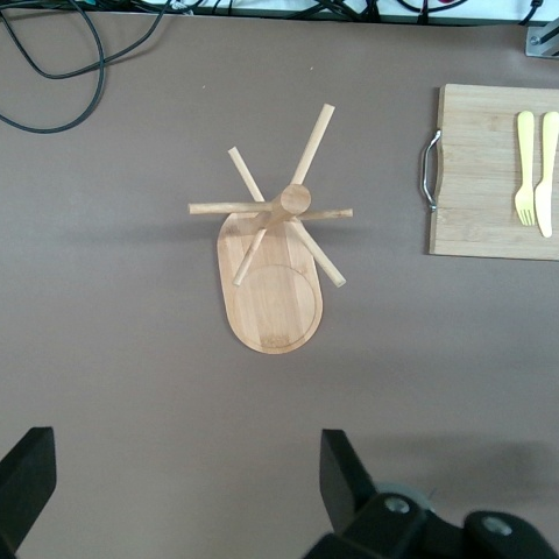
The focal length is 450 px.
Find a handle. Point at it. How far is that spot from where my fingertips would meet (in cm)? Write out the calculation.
Where the fingertips would meet: pixel (187, 455), depth ≈ 16.4 cm
Handle: pixel (526, 122), depth ≈ 62.5 cm
Forward = object depth - fingertip depth = 62.5 - 16.4 = 46.1 cm
Right of the fingertips ≈ 44.6 cm
Down from the fingertips ≈ -28.8 cm
Distance = sqrt(forward^2 + right^2 + down^2) = sqrt(46.1^2 + 44.6^2 + (-28.8)^2) = 70.3 cm
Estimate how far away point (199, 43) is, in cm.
63.9
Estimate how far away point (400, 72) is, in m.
0.644
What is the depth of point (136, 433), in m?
0.664
